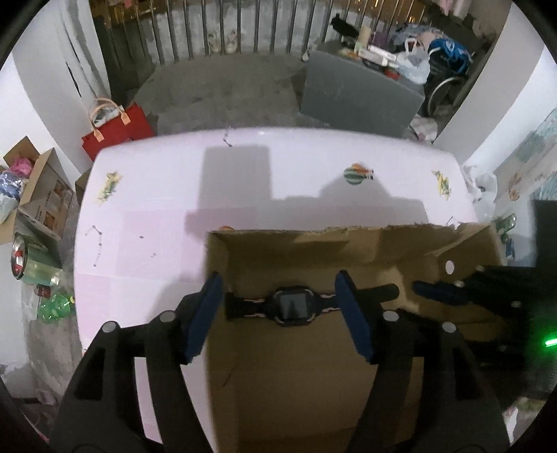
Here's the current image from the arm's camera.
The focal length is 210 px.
camera range to the pale table at pixel column 156, row 208 (centimeters) ... 26.3
camera-to-red bag at pixel column 115, row 128 distance (centimeters) ... 69.1
farther object (the watermelon at pixel column 356, row 174 | the black wristwatch at pixel column 292, row 306) ... watermelon
the open cardboard box at pixel column 313, row 236 camera range (centimeters) ... 15.3
the grey cabinet at pixel column 362, row 93 minus point column 291, row 279 depth (centimeters) ... 57.6
point column 339, row 135 vs point column 169, row 300 nearer camera ... point column 169, row 300
depth diff point column 136, row 86 - point column 135, row 164 (centimeters) ... 86.9
point column 436, row 158 camera distance (centimeters) ... 35.4
